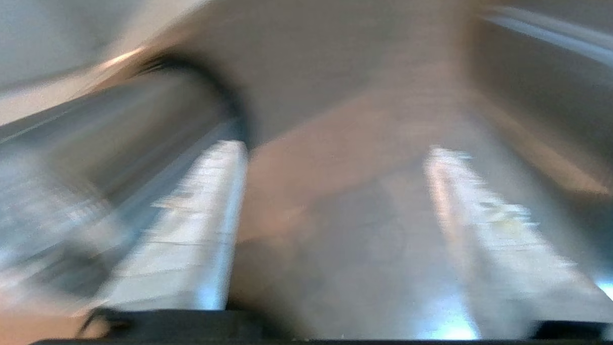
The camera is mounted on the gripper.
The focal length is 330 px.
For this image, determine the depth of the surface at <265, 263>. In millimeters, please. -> It's about 694 mm away.
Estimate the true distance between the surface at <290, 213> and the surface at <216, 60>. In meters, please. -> Close to 0.300 m.
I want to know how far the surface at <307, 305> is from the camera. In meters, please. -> The depth is 0.712 m.
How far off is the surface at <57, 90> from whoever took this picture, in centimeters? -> It's about 57.4 cm away.
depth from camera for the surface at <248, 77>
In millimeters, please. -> Estimated at 528 mm.
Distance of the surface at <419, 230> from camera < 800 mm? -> Yes
